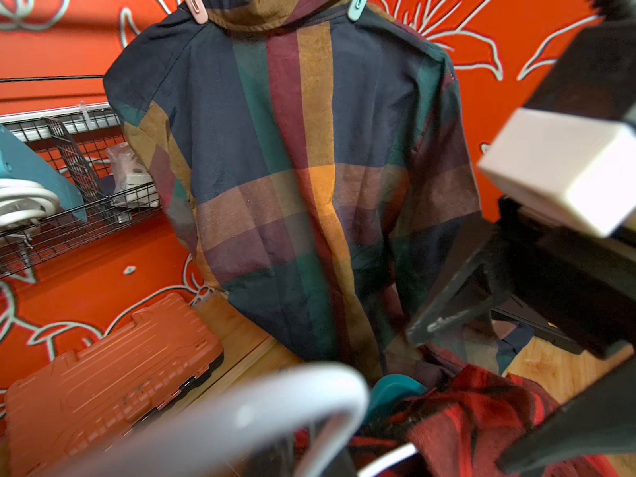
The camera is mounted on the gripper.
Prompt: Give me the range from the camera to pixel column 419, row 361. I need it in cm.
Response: 41.4 cm

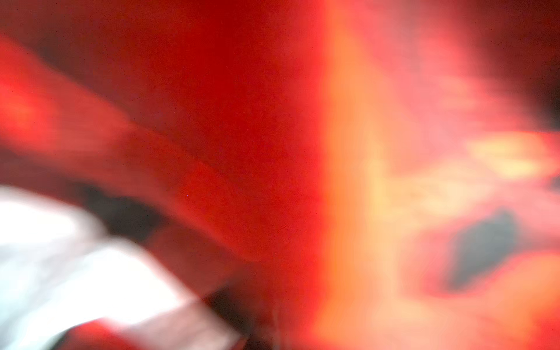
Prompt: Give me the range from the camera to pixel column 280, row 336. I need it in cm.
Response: 5.7 cm

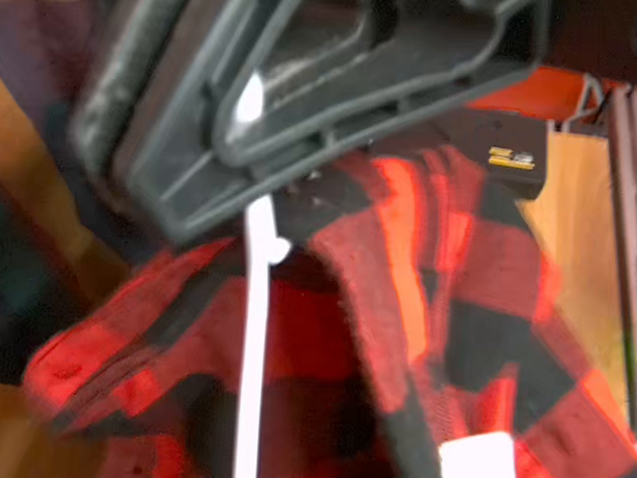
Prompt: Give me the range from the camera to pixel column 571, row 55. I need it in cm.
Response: 10.8 cm

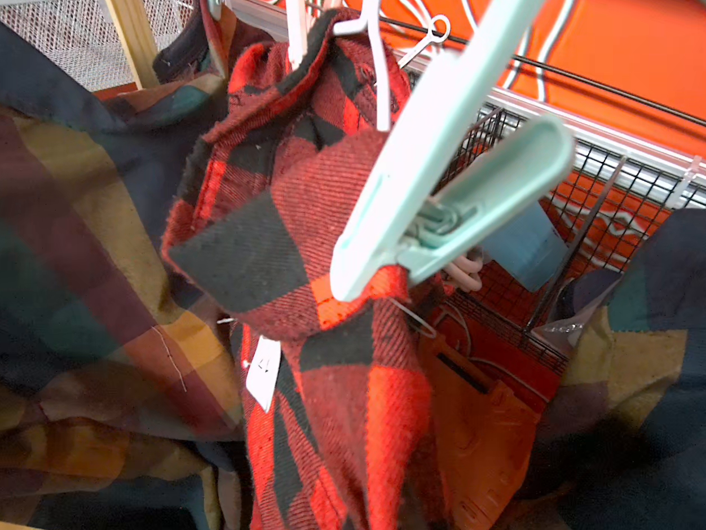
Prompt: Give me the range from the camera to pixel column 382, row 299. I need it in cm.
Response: 8.5 cm

